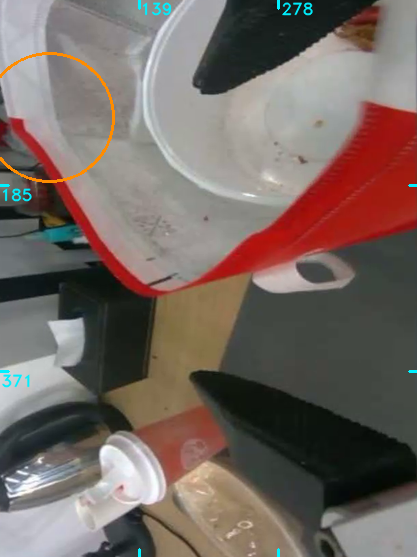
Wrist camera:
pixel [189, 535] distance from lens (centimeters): 72.5
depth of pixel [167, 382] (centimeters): 67.9
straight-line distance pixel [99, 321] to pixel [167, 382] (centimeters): 17.2
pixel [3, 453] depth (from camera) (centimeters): 66.1
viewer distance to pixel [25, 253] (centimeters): 100.1
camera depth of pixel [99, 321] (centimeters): 61.1
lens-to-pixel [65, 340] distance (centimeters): 65.8
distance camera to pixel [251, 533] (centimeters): 55.2
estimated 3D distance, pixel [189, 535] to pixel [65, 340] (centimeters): 46.3
